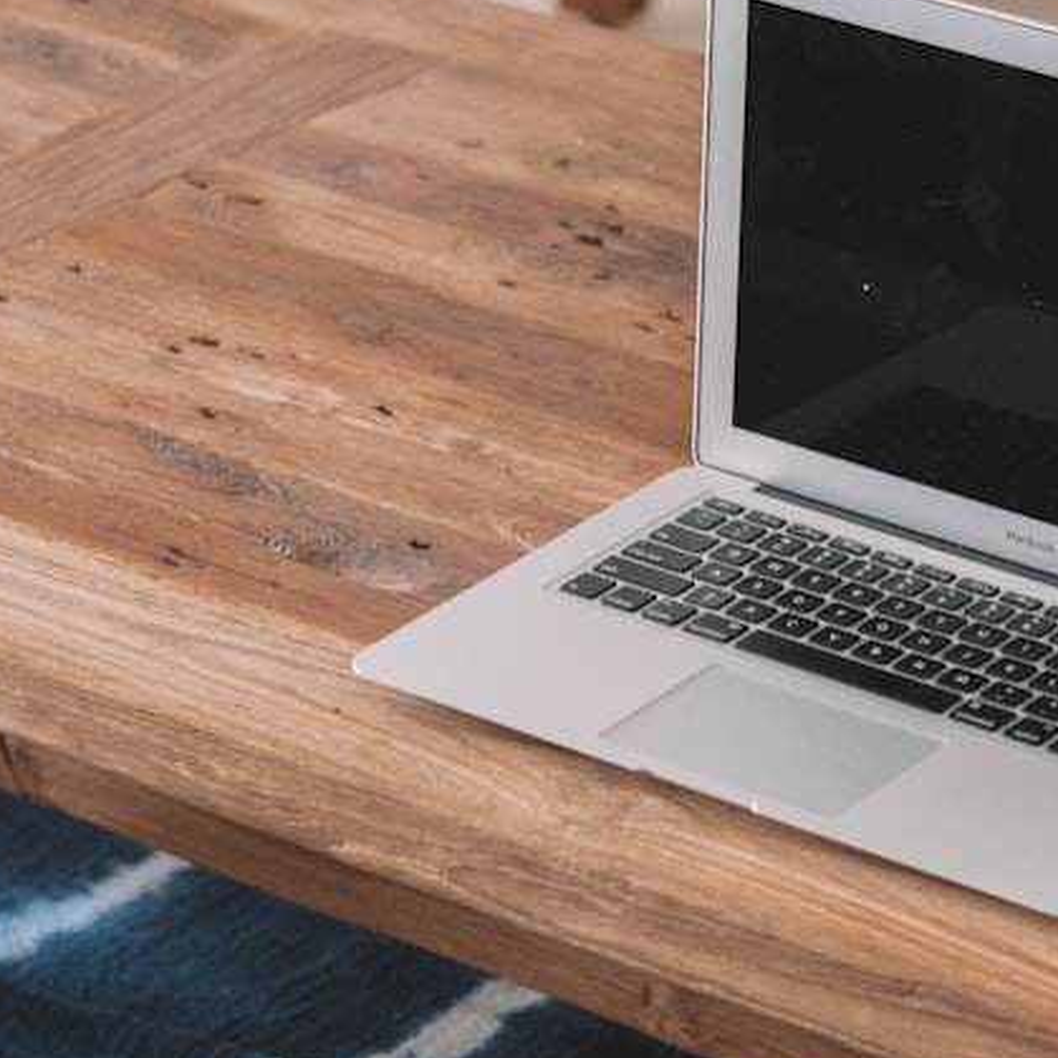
Need depth of the laptop screen bezel from the camera.
a. 3.56 metres
b. 1.29 metres
c. 5.90 metres
d. 2.14 metres
=> d. 2.14 metres
Give me the depth of the macbook air laptop at [1001, 450].
a. 3.84 metres
b. 2.14 metres
=> b. 2.14 metres
How long would the spacebar key at [847, 672] be if I held it up to a ruler?
a. 0.09 metres
b. 0.03 metres
c. 0.05 metres
d. 0.02 metres
=> a. 0.09 metres
